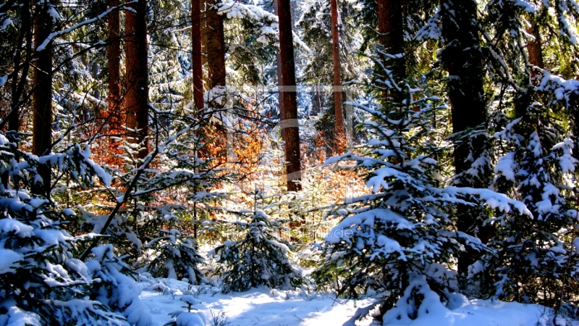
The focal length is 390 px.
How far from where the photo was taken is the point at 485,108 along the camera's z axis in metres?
6.30

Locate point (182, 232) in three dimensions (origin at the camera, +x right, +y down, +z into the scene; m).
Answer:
(-2.33, 1.50, 8.42)

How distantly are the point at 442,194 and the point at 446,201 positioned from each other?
94 millimetres

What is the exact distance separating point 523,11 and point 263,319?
18.5 feet

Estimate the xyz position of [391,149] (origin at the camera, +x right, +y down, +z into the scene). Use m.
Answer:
(1.16, -0.15, 4.43)

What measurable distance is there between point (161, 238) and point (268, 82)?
3405cm

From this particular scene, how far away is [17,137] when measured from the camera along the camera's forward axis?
3170 millimetres

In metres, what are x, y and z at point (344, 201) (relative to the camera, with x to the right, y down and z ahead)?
(0.61, 0.43, 4.30)

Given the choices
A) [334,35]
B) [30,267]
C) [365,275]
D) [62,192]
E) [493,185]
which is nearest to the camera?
[30,267]

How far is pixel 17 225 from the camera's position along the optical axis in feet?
7.17

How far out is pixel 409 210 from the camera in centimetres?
429

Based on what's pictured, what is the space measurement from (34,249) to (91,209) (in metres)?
5.86

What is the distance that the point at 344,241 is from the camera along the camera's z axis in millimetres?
3949

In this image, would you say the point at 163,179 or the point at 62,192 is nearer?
the point at 163,179

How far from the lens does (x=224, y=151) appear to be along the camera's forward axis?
9641 millimetres

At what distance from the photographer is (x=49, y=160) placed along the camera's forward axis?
9.68ft

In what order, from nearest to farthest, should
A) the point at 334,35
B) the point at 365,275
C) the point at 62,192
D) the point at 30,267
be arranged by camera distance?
the point at 30,267 < the point at 365,275 < the point at 62,192 < the point at 334,35

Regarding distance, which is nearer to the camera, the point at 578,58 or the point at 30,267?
the point at 30,267

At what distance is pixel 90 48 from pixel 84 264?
167 centimetres

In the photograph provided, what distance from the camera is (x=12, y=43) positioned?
248 inches

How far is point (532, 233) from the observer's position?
5.05m

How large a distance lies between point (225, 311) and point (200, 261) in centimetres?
214

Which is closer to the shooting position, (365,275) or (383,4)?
(365,275)
